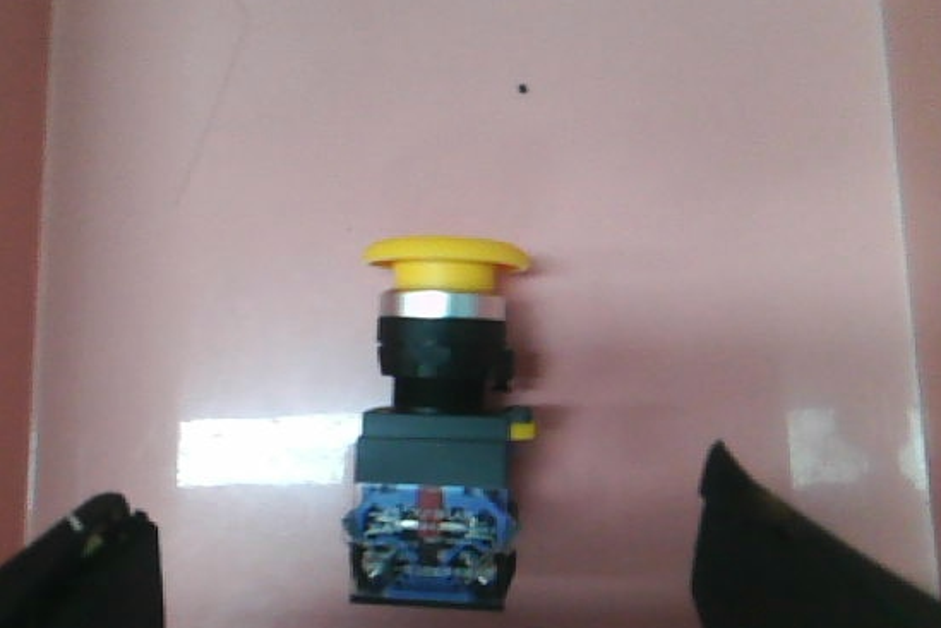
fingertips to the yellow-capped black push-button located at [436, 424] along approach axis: 2.5 in
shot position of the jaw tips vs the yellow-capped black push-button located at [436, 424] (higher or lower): lower
